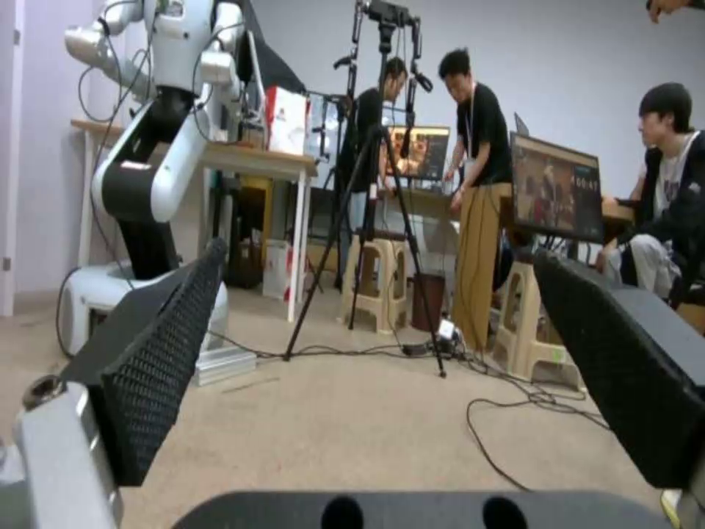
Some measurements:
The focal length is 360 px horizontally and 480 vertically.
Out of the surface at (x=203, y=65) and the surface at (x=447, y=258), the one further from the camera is the surface at (x=447, y=258).
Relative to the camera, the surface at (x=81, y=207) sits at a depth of 2.10 metres.
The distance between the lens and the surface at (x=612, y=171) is 4.35 metres.
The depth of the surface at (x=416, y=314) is 2.22 metres.
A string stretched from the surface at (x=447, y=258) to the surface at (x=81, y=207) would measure 2.56 metres.
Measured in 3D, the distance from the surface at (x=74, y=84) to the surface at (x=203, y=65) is 1.19 metres.
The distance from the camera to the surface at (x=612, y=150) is 4.34 metres.
